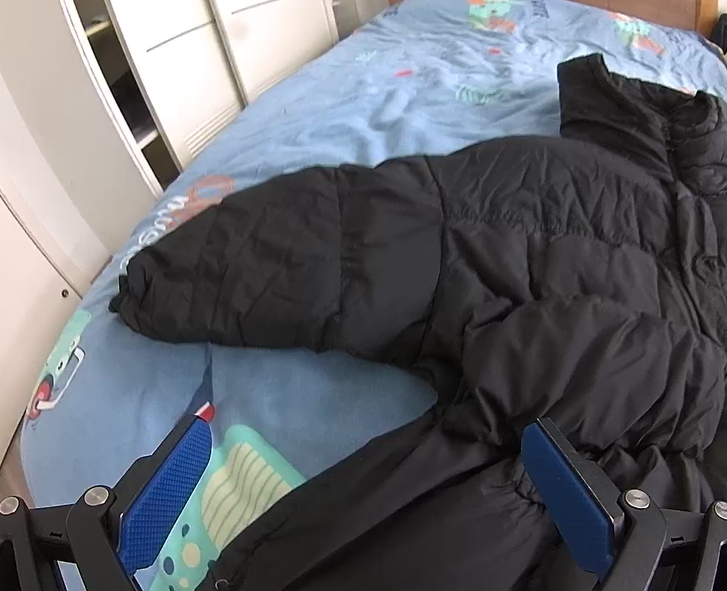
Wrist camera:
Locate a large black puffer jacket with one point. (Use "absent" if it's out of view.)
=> [565, 276]
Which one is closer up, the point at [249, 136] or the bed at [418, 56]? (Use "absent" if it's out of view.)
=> The point at [249, 136].
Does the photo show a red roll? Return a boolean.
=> False
